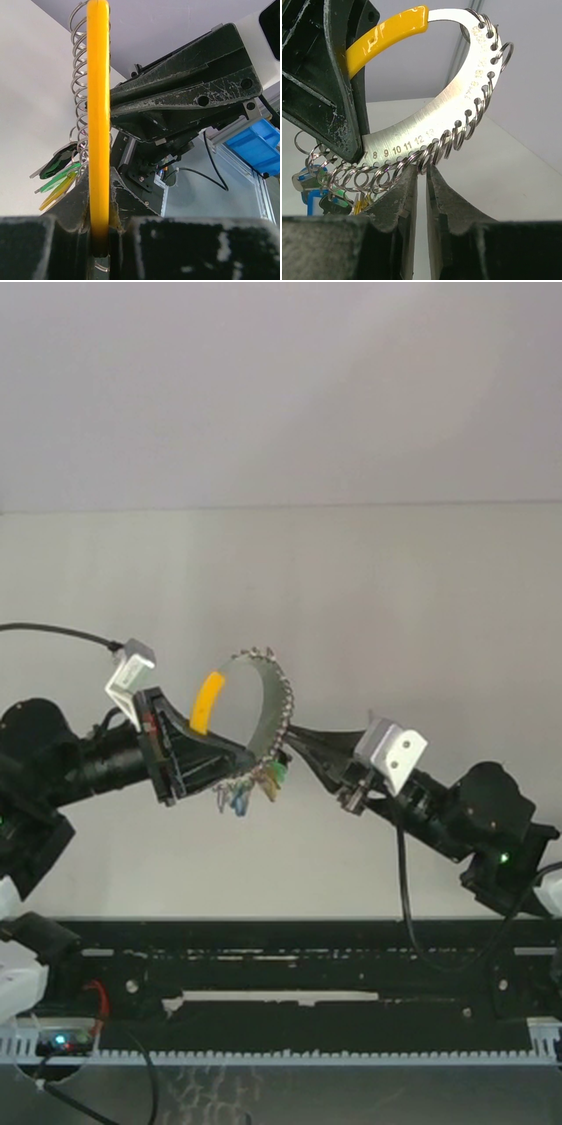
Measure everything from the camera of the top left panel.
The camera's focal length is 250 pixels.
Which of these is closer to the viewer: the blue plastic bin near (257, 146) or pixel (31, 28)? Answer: Pixel (31, 28)
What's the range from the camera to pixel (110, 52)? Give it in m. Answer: 0.781 metres
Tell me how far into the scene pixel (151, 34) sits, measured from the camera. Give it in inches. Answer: 28.9 inches
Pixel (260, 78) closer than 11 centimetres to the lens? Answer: No
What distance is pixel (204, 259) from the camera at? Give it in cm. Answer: 3.2 centimetres
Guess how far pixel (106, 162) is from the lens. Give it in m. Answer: 0.079 metres
